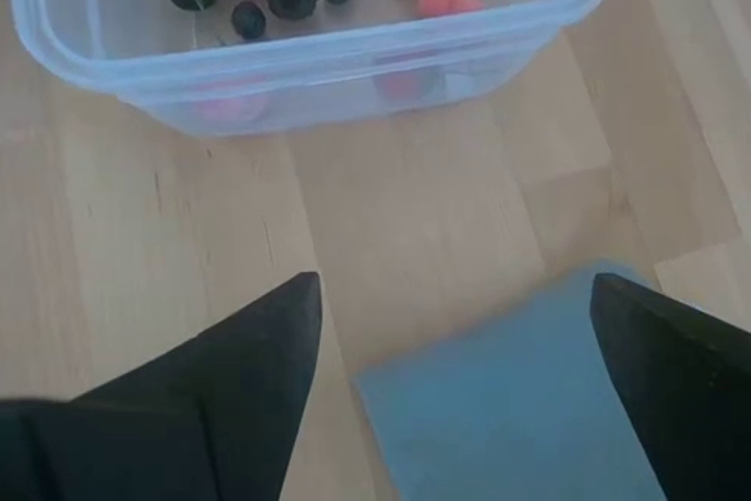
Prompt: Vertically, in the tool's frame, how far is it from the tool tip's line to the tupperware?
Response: up 5.1cm

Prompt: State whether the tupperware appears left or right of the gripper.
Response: left

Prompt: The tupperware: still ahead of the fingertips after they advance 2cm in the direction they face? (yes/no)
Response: yes

